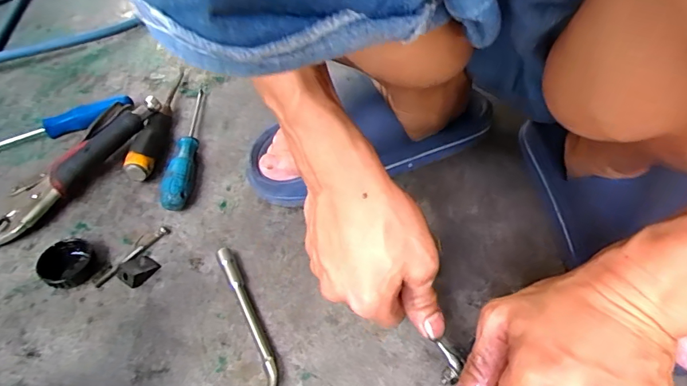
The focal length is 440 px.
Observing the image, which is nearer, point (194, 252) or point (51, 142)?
point (194, 252)

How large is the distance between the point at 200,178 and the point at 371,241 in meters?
0.26

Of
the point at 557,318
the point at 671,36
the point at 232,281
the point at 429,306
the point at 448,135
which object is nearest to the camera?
the point at 671,36

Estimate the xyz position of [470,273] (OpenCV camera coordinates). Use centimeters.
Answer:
(11.1, 7.1, 39.3)

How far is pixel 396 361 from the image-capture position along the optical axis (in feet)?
1.11

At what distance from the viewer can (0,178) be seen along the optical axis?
0.47m

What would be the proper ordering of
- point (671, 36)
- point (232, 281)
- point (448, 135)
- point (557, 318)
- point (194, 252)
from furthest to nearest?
1. point (448, 135)
2. point (194, 252)
3. point (232, 281)
4. point (557, 318)
5. point (671, 36)

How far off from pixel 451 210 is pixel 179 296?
0.27m

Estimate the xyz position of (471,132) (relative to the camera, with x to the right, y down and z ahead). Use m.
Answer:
(0.141, -0.067, 0.493)

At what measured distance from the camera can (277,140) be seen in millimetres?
470

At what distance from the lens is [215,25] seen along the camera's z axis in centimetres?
12.5

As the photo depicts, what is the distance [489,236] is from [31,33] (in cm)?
75.0

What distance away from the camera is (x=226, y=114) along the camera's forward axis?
548mm

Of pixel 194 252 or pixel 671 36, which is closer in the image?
pixel 671 36

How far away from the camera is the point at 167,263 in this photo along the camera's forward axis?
1.321 ft

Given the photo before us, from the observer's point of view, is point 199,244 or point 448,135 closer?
point 199,244

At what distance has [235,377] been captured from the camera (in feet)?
1.09

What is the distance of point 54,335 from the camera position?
0.35 m

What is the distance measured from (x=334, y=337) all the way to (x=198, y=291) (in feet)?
0.41

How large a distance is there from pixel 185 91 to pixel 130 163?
167 millimetres

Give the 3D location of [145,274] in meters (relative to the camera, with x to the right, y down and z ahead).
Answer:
(-0.174, 0.071, 0.386)

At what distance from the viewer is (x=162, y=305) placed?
0.38m

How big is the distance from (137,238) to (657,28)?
0.42m
